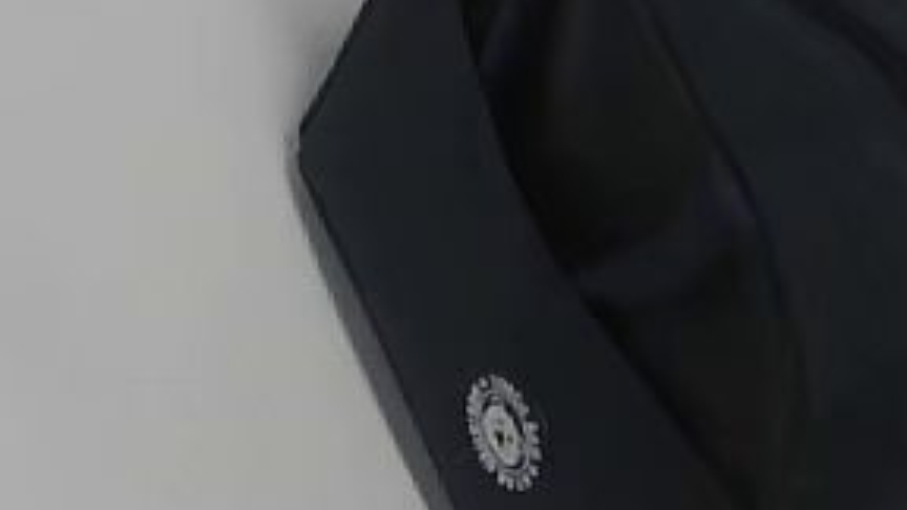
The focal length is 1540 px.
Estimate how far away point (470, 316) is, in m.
0.426
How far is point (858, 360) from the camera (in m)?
0.326
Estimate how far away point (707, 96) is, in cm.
34.1
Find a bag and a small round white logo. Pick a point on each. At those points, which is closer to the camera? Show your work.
Bag: at (735, 212), depth ≈ 33.1 cm
Small round white logo: at (508, 426), depth ≈ 41.9 cm
Depths: 33.1 < 41.9
Closer: bag
